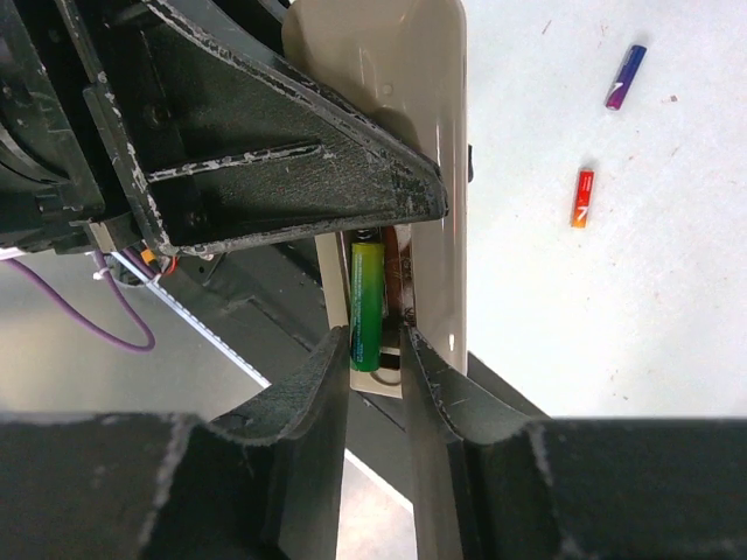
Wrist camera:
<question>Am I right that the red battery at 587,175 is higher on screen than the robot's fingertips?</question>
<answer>yes</answer>
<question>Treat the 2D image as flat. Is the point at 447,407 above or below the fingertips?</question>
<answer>below</answer>
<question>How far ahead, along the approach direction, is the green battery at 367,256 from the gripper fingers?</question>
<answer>~1.4 cm</answer>
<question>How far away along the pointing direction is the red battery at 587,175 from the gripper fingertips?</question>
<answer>~19.9 cm</answer>
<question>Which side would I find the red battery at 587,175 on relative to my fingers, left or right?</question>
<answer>right</answer>
